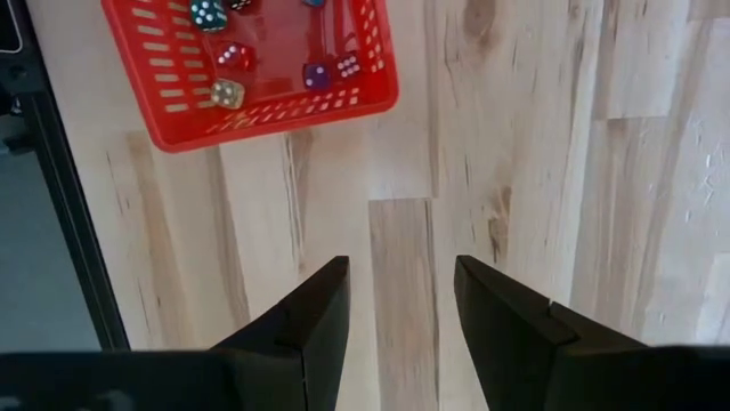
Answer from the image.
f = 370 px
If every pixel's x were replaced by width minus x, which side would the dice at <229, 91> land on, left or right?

Right

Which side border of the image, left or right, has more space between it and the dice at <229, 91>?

Right

